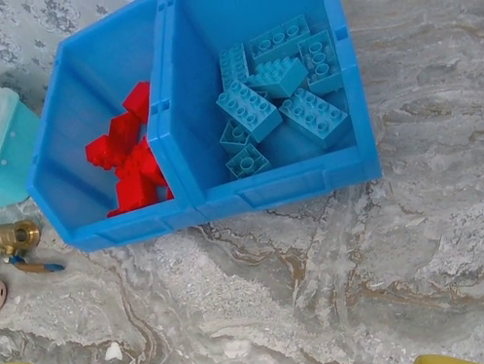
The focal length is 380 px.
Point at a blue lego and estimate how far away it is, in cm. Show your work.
Location: (243, 105)
Opposite edges: (237, 122), (261, 98)
Size in pixels = √((261 - 237)² + (122 - 98)²) = 34 px
True size ≈ 3.1 cm
Distance = focal length · true size / size in pixels = 380 · 3.1 / 34 = 34.6 cm
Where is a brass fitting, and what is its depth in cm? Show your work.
Location: (17, 237)
Opposite edges: (11, 224), (17, 254)
Size in pixels = √((17 - 11)² + (254 - 224)²) = 31 px
True size ≈ 4.0 cm
Distance = focal length · true size / size in pixels = 380 · 4.0 / 31 = 49.0 cm
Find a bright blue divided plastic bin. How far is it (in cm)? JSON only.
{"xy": [195, 27], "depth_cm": 39.9}
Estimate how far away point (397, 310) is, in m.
0.28
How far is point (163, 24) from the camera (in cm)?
35.9
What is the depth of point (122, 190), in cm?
41.1
